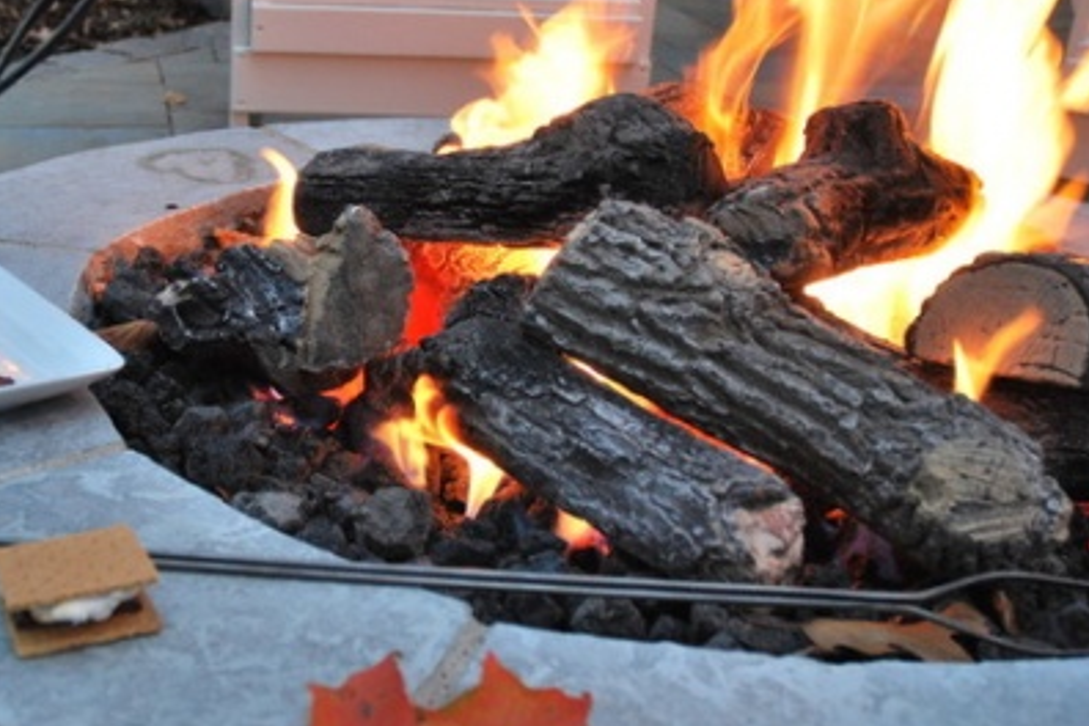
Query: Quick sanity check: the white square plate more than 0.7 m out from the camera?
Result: Yep
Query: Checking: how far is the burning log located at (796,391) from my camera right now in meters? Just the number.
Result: 1.18
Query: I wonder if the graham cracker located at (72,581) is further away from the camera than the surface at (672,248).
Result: Nope
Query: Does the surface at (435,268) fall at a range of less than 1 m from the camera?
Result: Nope
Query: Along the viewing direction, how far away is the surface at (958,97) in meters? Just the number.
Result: 1.56
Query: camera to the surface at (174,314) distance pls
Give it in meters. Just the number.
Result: 1.34
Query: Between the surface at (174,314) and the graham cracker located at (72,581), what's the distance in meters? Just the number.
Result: 0.38
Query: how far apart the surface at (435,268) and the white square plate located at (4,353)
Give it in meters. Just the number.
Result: 0.39
